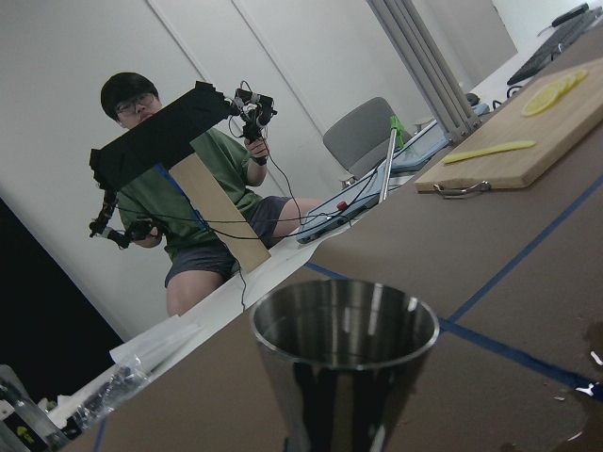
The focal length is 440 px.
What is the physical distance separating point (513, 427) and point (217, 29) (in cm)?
270.4

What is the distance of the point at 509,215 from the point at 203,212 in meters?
0.966

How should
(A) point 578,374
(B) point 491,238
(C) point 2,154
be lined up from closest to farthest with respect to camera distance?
(A) point 578,374
(B) point 491,238
(C) point 2,154

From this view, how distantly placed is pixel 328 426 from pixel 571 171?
451mm

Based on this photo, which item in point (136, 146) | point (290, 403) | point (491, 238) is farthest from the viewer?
point (136, 146)

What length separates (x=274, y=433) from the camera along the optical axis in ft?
1.333

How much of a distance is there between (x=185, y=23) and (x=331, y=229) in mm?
1903

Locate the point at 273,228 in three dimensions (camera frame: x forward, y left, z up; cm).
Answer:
(160.7, 10.3, 0.0)

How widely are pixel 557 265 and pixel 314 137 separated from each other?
8.174 feet

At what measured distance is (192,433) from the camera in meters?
0.495

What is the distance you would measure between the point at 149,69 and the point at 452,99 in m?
2.111

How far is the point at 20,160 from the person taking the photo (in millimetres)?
2266

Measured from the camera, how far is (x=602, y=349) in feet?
0.908

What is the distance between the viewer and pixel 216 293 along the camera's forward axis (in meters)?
1.372

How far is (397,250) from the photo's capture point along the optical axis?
0.587 metres

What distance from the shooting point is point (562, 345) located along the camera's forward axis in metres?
0.299

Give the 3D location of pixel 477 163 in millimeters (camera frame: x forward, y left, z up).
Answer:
(632, -253, 94)

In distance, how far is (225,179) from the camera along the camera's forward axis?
1.753 m

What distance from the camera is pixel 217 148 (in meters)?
1.757

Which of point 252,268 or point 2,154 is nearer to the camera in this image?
point 252,268

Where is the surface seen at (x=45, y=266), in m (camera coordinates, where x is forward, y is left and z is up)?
(2.201, 1.289, -0.194)

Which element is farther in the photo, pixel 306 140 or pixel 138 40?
pixel 306 140

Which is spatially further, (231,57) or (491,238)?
(231,57)
